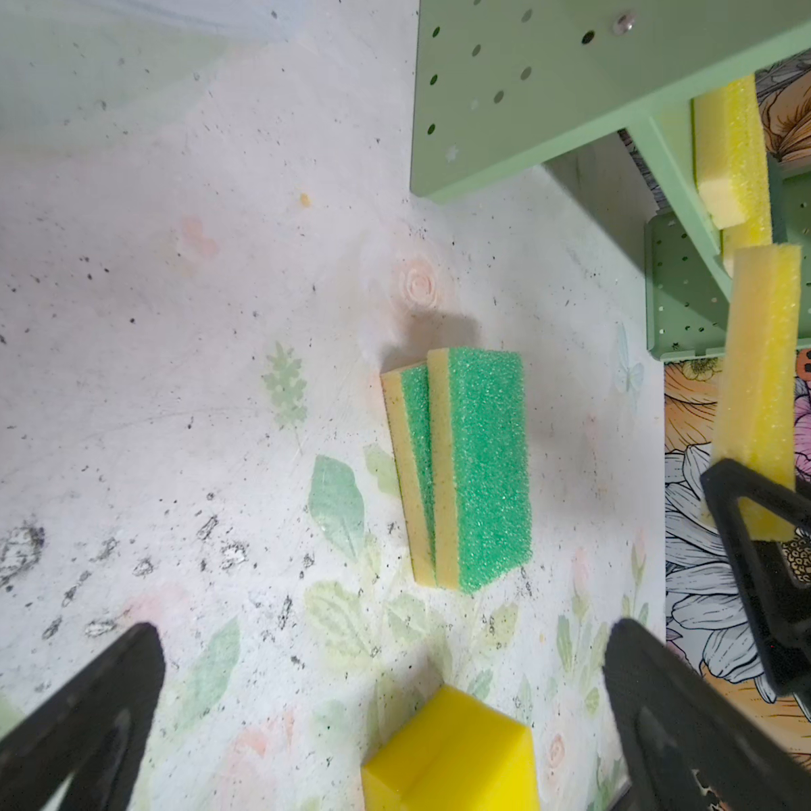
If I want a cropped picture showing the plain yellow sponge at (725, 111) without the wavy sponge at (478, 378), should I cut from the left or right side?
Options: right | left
left
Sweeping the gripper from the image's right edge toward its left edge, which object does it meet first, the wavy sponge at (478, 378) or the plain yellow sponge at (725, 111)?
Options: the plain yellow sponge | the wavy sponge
the plain yellow sponge
